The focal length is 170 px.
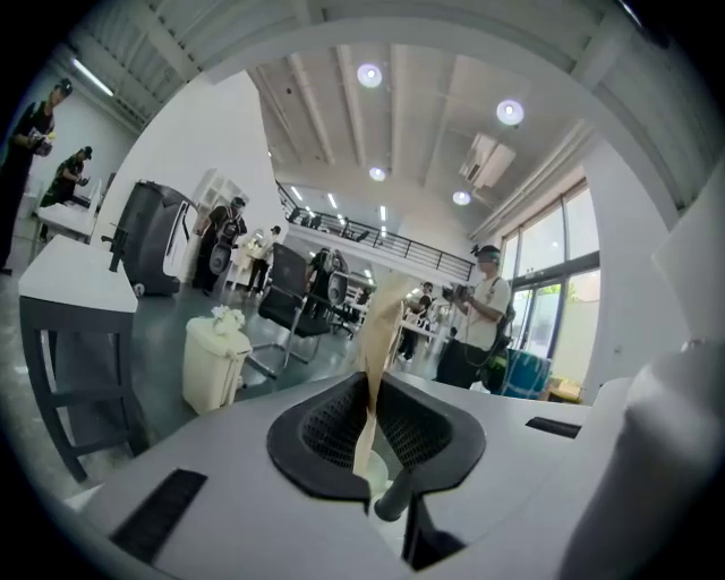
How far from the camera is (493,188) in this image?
3966 millimetres

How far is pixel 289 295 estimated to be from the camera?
115.8 centimetres

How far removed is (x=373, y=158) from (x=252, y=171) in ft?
14.403

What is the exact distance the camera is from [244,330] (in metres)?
1.611

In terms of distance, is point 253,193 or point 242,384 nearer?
point 242,384

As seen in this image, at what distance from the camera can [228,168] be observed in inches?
79.95

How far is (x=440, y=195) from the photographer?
5.658 metres

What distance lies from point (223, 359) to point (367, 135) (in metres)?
6.511

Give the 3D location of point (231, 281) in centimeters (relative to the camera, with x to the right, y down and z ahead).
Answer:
(-271.3, -16.1, 293.7)

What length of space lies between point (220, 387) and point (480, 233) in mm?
7017

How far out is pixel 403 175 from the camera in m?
5.544

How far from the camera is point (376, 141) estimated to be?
4511 mm

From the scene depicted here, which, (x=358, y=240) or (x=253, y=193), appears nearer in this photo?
(x=253, y=193)

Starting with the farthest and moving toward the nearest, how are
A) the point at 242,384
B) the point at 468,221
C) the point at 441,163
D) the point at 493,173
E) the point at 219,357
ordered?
1. the point at 468,221
2. the point at 441,163
3. the point at 493,173
4. the point at 242,384
5. the point at 219,357

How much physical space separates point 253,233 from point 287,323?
3.203 metres

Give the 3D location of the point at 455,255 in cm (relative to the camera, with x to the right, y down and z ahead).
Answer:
(330.8, -125.7, 583.1)

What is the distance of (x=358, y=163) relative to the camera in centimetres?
570.1
